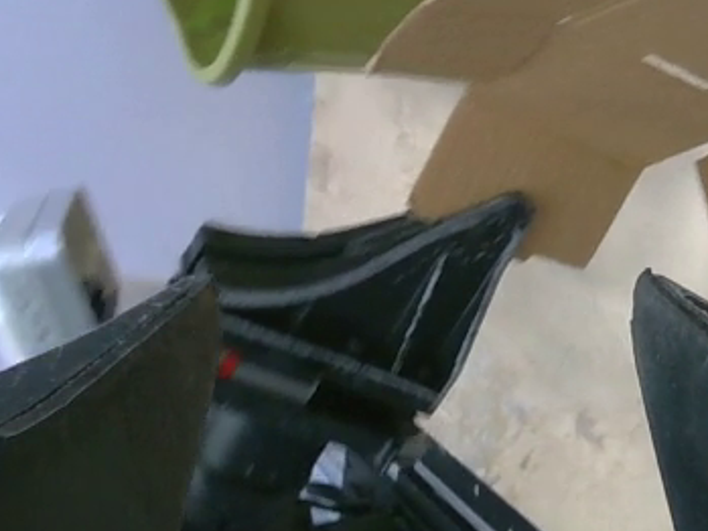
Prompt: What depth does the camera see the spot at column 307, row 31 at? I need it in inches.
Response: 14.9 inches

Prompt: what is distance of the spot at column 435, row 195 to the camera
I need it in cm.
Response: 27.8 centimetres

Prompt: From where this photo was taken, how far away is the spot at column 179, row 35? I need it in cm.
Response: 45.2 centimetres

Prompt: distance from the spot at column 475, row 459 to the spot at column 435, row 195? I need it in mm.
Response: 266 millimetres

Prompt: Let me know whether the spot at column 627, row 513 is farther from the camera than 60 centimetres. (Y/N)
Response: N

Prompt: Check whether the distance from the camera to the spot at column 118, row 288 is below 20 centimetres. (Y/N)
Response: N

